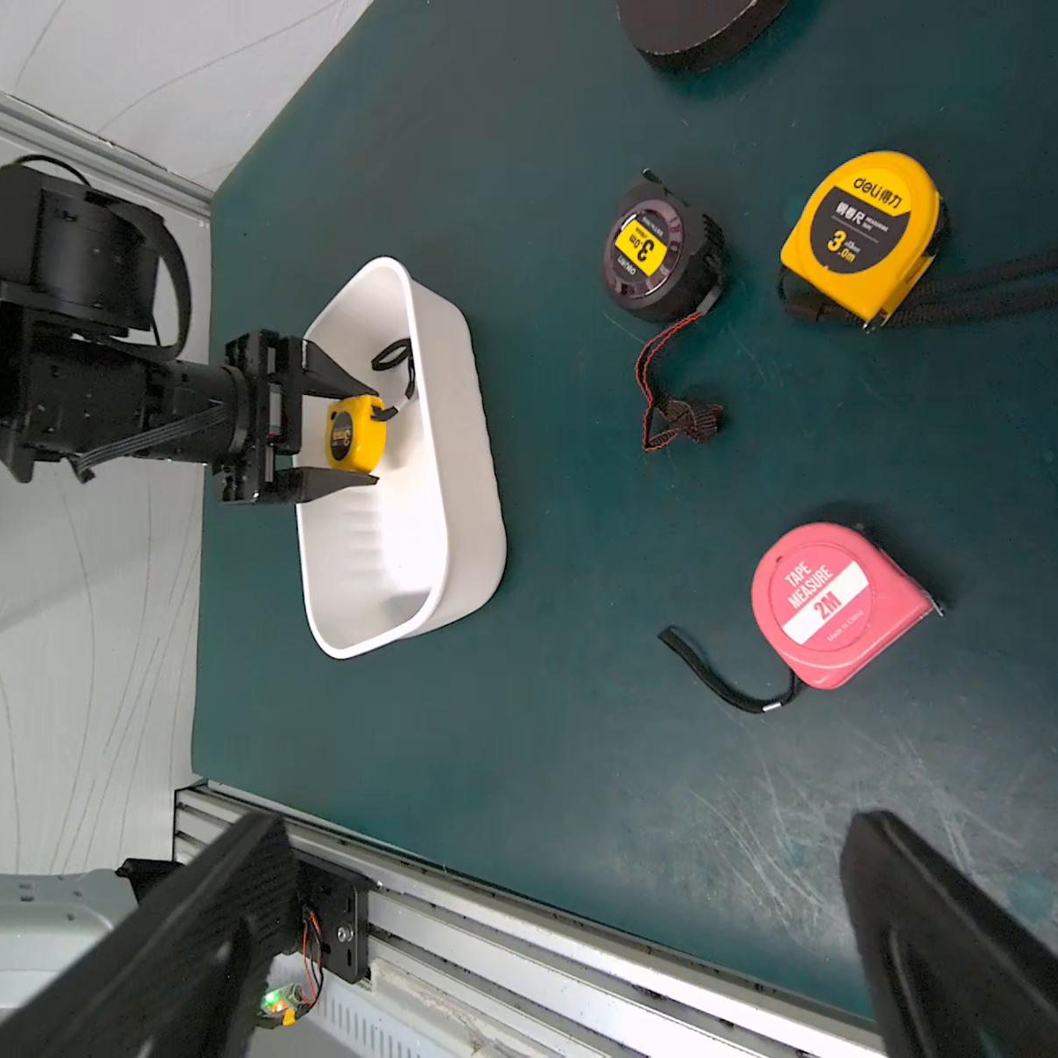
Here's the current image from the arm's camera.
> What distance separates the pink tape measure located at (x=837, y=600) from the camera?
24.3 cm
> The small yellow tape measure located at (x=860, y=248) — how wide is it in reality?
5.9 cm
> Looking at this photo, what's the depth of the small yellow tape measure located at (x=860, y=248)?
24.9 cm
